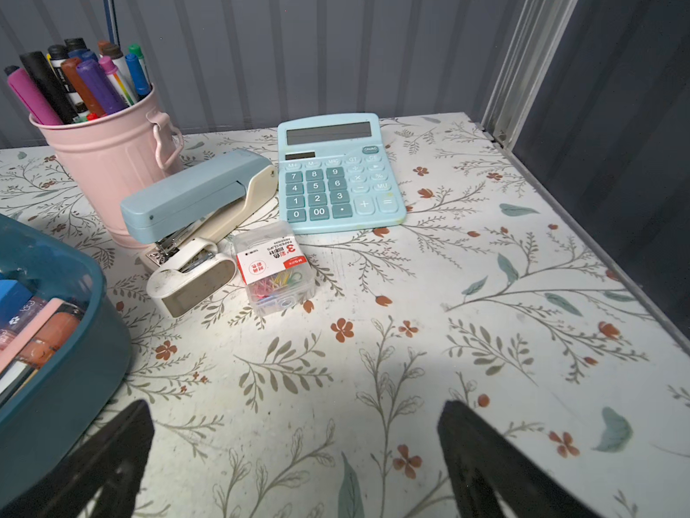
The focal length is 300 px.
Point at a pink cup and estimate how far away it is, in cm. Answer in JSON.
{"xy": [119, 151], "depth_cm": 23.2}
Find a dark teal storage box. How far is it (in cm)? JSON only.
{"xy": [26, 252], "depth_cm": 22.1}
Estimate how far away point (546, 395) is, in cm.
17.2
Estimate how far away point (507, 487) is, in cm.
6.7
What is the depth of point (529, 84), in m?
0.373
